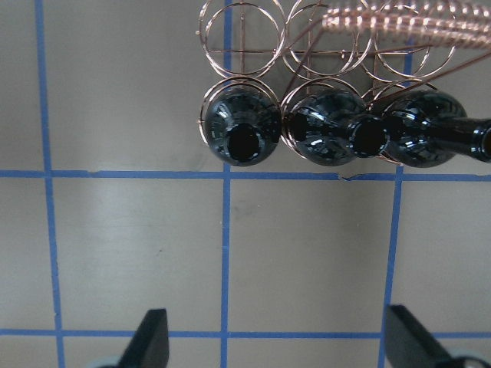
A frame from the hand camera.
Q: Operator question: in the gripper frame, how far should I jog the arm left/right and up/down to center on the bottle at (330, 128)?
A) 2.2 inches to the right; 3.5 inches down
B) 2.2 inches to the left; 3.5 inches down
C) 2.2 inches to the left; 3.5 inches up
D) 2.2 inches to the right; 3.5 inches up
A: D
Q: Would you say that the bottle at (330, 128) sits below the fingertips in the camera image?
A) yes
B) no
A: B
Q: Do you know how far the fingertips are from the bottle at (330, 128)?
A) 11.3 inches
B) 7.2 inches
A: B
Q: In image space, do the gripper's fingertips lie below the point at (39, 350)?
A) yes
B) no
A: B
